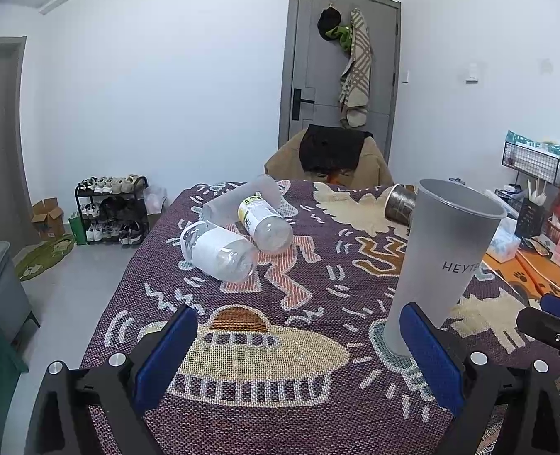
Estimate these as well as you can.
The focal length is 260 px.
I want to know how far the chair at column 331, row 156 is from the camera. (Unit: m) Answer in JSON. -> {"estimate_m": 1.107}
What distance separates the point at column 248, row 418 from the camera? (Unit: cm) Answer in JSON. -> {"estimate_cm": 17.8}
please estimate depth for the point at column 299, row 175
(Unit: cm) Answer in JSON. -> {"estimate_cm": 119.4}
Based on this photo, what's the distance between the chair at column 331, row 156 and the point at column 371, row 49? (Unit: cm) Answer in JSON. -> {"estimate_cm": 114.2}
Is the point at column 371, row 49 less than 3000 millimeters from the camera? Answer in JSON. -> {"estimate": true}
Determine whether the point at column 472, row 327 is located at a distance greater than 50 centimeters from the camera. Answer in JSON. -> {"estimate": false}
